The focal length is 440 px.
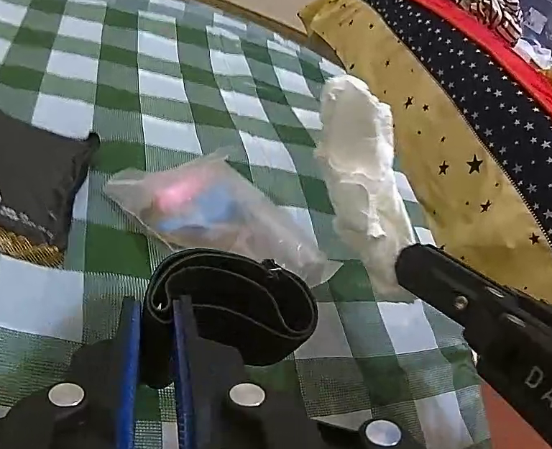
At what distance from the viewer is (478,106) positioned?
0.56 m

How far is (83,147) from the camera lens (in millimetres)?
195

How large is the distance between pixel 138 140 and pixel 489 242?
1.384 ft

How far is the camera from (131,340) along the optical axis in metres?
0.09

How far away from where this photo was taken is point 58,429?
63mm

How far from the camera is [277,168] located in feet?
0.85

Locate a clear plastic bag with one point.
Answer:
(208, 211)

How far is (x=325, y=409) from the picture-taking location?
0.17 meters

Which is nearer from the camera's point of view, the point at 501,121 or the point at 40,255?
the point at 40,255

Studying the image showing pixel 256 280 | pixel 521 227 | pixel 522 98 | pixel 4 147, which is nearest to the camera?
pixel 256 280

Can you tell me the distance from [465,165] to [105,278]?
0.53 metres

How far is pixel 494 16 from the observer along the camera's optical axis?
0.78m

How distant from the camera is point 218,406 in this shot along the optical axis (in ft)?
0.26

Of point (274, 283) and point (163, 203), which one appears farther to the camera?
point (163, 203)

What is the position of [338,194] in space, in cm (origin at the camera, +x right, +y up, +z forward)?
(2.6, 1.2, 18.4)

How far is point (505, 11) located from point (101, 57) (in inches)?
34.20

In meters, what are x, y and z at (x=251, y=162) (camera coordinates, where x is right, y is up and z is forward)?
(-0.013, 0.035, 0.251)
